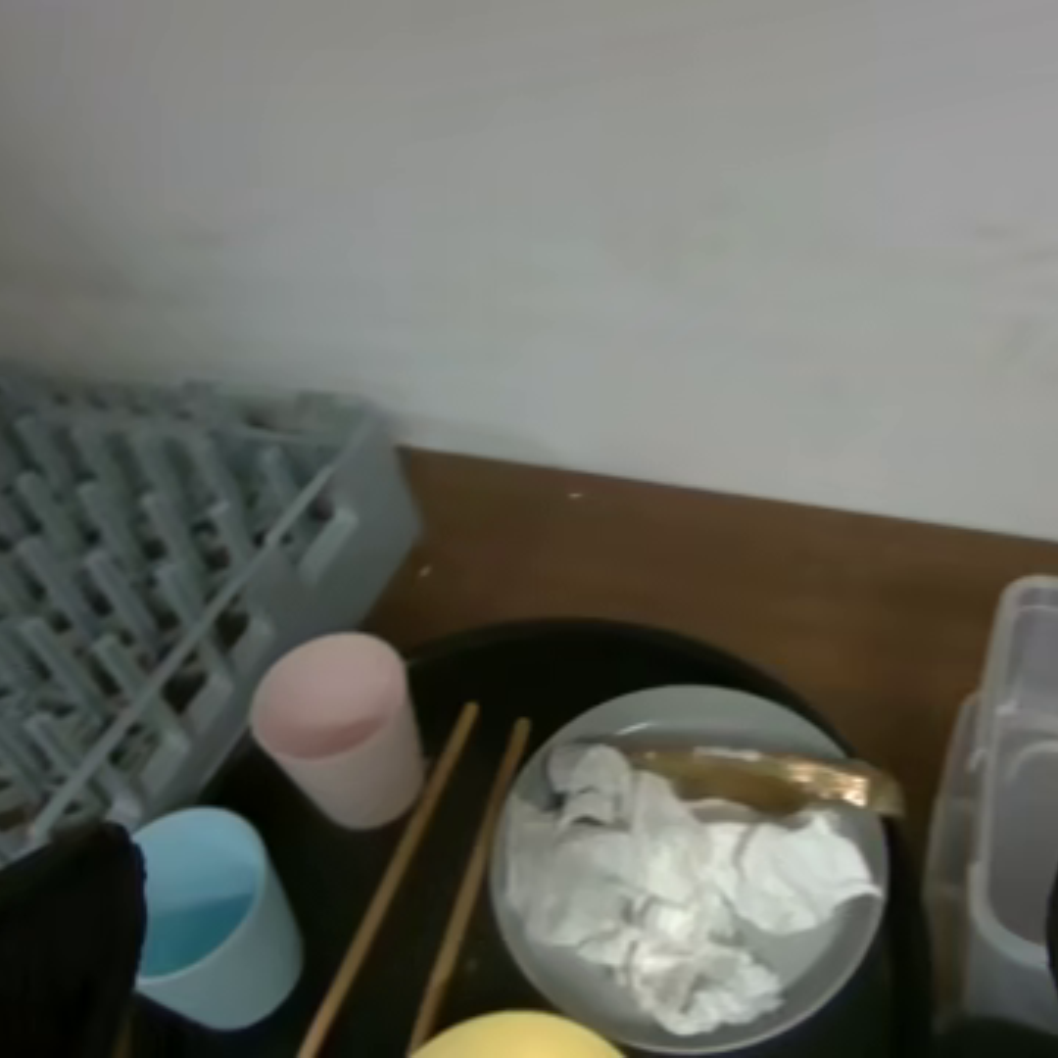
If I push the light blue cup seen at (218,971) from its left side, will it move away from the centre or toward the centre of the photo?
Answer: toward the centre
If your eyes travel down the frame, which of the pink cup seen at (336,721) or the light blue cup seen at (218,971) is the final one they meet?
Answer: the light blue cup
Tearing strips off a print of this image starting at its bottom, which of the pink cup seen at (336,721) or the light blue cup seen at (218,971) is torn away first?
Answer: the light blue cup
